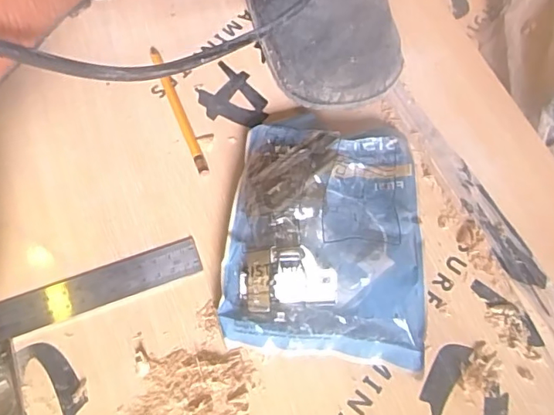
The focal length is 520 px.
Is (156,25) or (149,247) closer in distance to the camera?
(149,247)

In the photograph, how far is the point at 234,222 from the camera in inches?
13.73

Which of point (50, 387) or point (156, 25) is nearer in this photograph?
point (50, 387)

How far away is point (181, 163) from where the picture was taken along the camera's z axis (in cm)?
39.0

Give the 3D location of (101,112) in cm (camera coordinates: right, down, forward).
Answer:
(-13.4, -7.3, 40.4)

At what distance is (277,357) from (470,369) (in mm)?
119

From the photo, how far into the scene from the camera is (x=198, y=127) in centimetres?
40.5

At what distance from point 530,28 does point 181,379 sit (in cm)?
40.9

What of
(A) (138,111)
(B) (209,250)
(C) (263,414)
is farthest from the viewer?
(A) (138,111)

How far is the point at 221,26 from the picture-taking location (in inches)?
17.73

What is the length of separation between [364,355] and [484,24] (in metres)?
0.33

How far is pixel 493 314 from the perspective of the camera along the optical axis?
0.34 m

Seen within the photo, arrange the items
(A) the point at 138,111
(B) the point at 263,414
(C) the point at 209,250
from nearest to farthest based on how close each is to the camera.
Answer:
(B) the point at 263,414 < (C) the point at 209,250 < (A) the point at 138,111

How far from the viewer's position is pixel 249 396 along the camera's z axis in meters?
0.32

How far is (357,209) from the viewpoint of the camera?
1.145ft

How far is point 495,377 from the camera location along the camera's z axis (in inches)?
12.63

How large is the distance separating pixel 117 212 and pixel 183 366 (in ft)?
0.39

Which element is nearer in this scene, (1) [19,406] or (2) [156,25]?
(1) [19,406]

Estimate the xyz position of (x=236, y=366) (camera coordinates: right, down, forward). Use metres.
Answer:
(-0.025, 0.098, 0.324)

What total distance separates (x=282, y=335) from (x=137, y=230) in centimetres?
12.6

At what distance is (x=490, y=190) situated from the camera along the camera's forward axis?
1.246 feet

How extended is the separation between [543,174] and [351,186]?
15.2 centimetres

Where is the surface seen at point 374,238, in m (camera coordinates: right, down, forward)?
(0.063, 0.020, 0.337)
